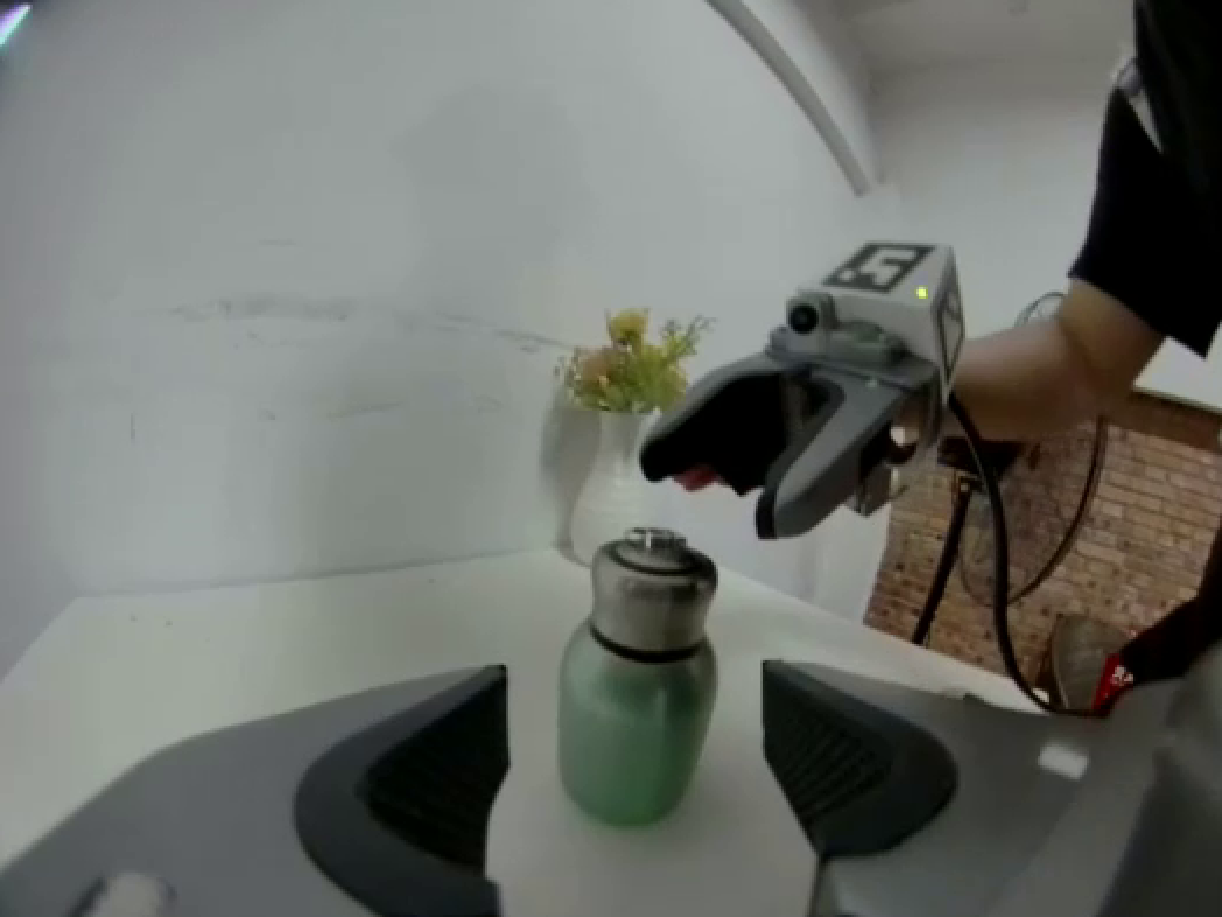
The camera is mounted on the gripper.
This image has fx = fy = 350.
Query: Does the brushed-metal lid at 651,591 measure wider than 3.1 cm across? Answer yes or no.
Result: yes
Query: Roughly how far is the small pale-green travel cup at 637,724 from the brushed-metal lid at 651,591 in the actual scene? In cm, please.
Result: Measured in 3D, the distance from the small pale-green travel cup at 637,724 to the brushed-metal lid at 651,591 is 5.3 cm.
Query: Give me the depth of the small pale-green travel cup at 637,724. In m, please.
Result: Looking through the camera, the small pale-green travel cup at 637,724 is about 0.120 m away.
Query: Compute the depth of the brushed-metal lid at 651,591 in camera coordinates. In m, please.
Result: The brushed-metal lid at 651,591 sits 0.119 m from the camera.
